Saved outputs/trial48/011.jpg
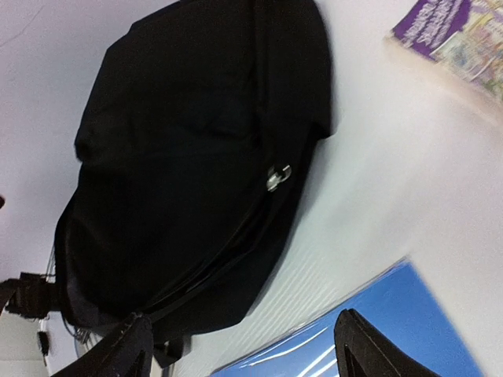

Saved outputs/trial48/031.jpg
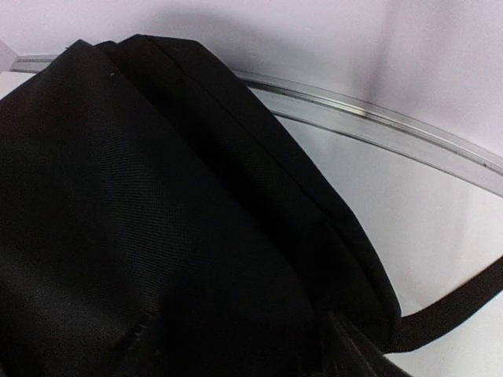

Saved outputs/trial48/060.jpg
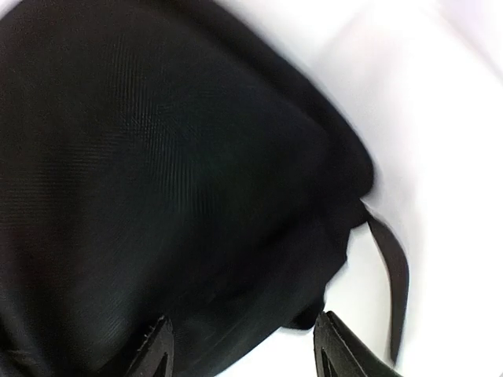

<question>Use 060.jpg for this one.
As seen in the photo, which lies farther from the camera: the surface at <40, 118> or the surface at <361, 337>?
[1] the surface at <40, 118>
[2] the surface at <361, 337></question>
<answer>[2] the surface at <361, 337></answer>
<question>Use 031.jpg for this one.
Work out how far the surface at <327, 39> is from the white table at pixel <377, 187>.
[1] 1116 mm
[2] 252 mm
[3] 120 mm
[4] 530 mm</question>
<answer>[3] 120 mm</answer>
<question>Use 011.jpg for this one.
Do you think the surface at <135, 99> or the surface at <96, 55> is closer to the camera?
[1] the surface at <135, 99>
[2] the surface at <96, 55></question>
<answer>[1] the surface at <135, 99></answer>
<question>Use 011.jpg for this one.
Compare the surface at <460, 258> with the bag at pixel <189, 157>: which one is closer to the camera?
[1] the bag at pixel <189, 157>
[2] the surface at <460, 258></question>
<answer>[2] the surface at <460, 258></answer>
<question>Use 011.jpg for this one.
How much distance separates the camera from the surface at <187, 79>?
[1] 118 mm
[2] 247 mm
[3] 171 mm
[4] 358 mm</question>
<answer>[2] 247 mm</answer>
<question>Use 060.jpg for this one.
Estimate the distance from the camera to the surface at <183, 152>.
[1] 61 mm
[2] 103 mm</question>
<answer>[2] 103 mm</answer>
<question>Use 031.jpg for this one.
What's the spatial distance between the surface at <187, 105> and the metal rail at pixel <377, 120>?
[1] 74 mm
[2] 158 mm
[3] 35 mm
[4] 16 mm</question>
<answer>[2] 158 mm</answer>
